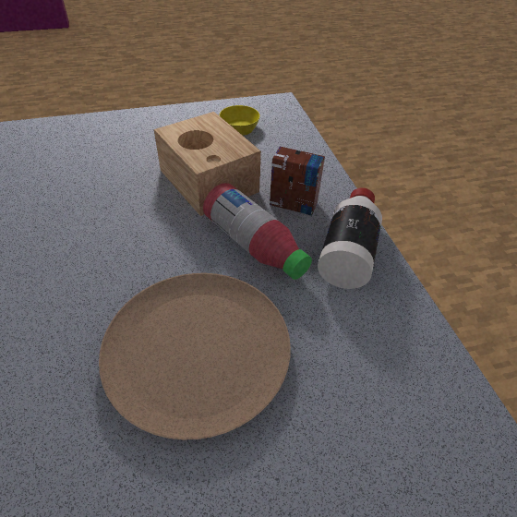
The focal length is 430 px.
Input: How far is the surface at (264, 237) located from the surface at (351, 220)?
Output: About 9.5 centimeters.
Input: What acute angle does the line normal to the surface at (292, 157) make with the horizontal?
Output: About 89°.
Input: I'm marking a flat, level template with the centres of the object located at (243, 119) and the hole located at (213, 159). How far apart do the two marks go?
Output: About 18.3 centimeters.
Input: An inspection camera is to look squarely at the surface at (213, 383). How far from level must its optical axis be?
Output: About 90°.
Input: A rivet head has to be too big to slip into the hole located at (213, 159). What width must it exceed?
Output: About 1.8 centimeters.
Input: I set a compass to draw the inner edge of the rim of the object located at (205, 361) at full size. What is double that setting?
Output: About 17.2 centimeters.
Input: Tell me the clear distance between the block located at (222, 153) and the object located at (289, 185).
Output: About 2.1 centimeters.
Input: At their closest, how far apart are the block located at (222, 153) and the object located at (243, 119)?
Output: About 4.3 centimeters.
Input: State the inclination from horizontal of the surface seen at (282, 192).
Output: About 90°.
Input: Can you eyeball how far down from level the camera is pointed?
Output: About 47°.
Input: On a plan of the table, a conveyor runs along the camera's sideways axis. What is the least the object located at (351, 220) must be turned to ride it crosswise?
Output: About 16°.
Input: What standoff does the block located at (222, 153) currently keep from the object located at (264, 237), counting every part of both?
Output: About 1.1 centimeters.
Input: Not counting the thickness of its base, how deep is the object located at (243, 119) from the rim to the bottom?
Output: About 2.0 centimeters.
